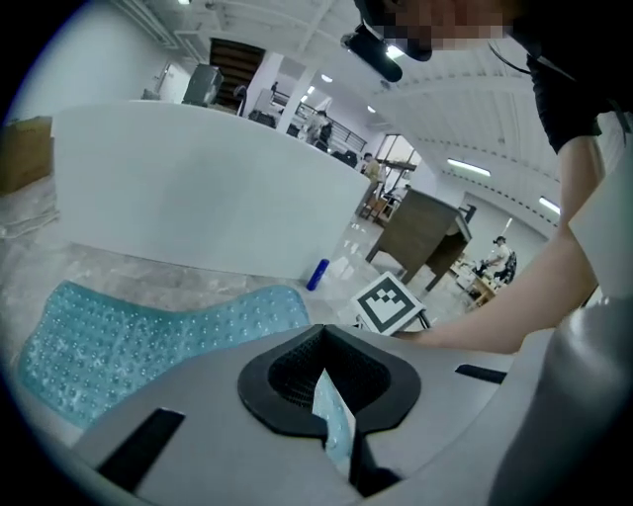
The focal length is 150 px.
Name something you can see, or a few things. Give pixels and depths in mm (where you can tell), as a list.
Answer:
- mat (149, 331)
- curved white wall (199, 199): 384 mm

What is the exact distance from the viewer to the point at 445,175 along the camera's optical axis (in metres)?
3.85

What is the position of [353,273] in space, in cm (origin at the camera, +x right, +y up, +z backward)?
(24.2, -15.3, -102.9)

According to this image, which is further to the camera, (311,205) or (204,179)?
(311,205)

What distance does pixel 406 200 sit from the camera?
1.06 metres

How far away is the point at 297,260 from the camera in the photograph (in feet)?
2.19

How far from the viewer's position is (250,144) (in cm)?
35.9

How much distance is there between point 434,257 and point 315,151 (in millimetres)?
1626

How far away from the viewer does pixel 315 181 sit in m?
0.50

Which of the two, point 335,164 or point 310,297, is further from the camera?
point 310,297

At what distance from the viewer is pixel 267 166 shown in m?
0.41

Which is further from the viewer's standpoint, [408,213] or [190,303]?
[408,213]

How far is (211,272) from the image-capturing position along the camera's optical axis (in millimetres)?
526

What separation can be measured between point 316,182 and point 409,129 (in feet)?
14.48

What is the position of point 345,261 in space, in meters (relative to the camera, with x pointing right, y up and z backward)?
(0.206, -0.077, -1.143)

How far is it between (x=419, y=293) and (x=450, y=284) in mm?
2086

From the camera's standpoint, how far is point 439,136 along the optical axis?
2.42m

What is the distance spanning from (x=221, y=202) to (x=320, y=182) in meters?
0.34
